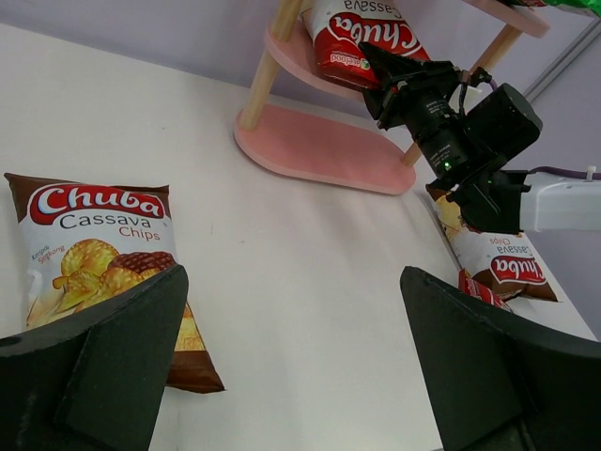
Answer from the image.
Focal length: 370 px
- I need the distance between the fingertips and the red glossy chips bag at (341, 23).
[a] 26 centimeters
[b] 43 centimeters
- [b]
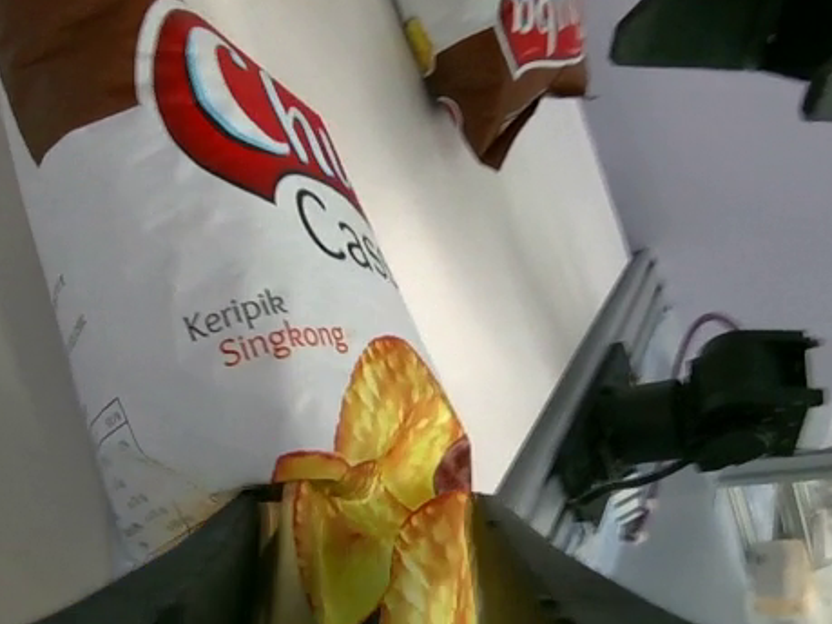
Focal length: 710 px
- I need the distance between the fingertips and the bag at (245, 352).
[a] 4 centimeters
[b] 8 centimeters
- [a]
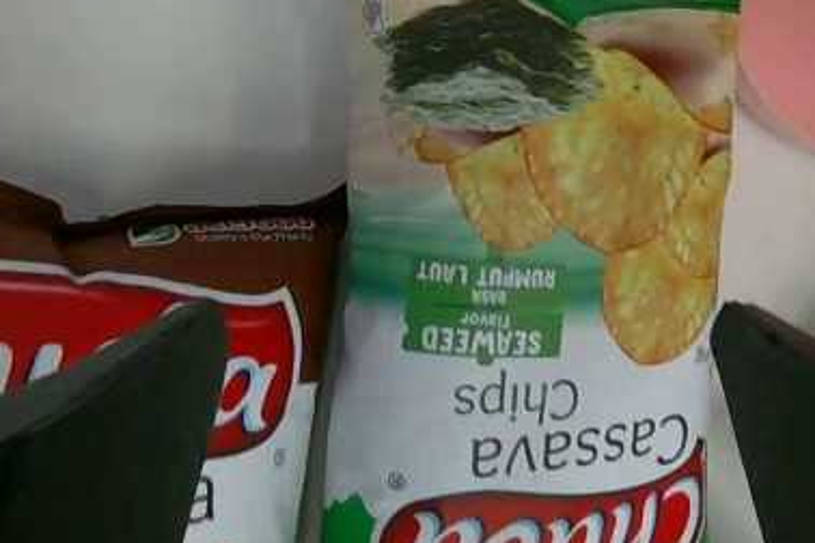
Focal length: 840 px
- I need the distance between the fingertips and the bag at (542, 130).
[a] 11 centimeters
[b] 7 centimeters
- [a]
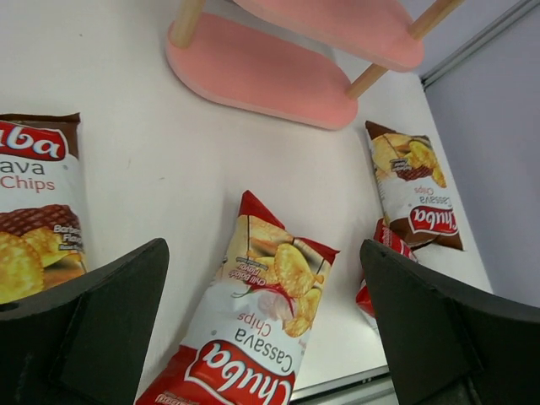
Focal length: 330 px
- I need the distance between the fingertips and the red glossy chips bag at (240, 352).
[a] 24 centimeters
[b] 84 centimeters
[c] 45 centimeters
- [a]
